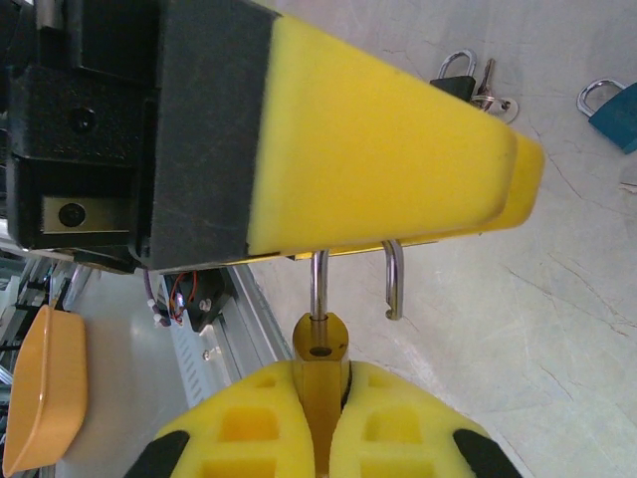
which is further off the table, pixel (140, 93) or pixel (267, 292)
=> pixel (140, 93)
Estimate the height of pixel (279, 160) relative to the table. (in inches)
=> ~7.4 inches
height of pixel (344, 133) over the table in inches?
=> ~7.2 inches
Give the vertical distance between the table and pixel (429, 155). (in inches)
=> ~6.8 inches
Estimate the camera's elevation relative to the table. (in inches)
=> ~8.5 inches
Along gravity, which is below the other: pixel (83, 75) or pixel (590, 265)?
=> pixel (590, 265)
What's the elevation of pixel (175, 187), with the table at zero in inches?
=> ~7.5 inches
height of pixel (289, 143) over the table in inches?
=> ~7.4 inches
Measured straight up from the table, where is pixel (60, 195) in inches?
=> ~7.9 inches
